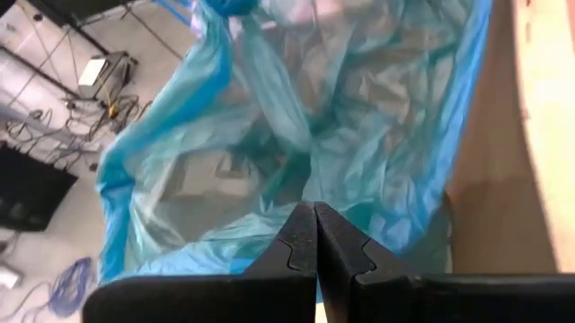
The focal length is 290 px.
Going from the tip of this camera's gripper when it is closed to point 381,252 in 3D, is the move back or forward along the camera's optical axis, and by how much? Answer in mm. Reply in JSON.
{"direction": "back", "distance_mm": 44}

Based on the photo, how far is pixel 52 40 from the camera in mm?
2771

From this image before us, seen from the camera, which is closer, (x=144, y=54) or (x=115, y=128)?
(x=115, y=128)

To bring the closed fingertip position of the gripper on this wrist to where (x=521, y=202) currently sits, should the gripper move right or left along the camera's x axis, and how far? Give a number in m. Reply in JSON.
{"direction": "right", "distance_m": 0.234}

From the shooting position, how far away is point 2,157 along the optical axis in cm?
184.9

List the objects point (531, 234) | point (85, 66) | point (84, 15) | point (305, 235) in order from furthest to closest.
point (84, 15), point (85, 66), point (531, 234), point (305, 235)

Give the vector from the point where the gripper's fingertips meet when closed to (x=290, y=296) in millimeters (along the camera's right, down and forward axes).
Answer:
(-10, -3, -75)

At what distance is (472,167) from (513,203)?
56 millimetres

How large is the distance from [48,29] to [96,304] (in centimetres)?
376.1

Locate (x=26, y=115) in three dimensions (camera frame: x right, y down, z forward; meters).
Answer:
(-1.919, -0.358, 2.096)

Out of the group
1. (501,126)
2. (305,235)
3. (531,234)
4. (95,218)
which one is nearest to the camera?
(305,235)

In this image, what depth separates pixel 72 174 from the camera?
2.287 m

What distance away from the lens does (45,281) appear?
1814 mm

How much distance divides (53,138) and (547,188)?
291.6 centimetres

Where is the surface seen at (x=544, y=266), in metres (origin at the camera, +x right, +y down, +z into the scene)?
(0.240, 0.096, 0.270)

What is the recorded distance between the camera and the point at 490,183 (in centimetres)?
32.4

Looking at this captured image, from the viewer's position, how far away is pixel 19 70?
2452 mm

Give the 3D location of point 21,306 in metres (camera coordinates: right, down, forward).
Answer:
(-1.667, 0.883, 1.791)

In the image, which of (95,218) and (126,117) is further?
(126,117)

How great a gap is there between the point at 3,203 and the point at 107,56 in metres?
1.518

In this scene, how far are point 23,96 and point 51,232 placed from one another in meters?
1.302

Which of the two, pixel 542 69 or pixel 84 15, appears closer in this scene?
pixel 542 69

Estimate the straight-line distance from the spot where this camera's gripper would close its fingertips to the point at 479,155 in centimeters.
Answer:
31.9

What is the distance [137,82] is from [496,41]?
2769mm

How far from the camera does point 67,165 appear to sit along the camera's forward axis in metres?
2.309

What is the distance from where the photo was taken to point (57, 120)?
2.432 metres

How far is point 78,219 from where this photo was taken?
1.985 m
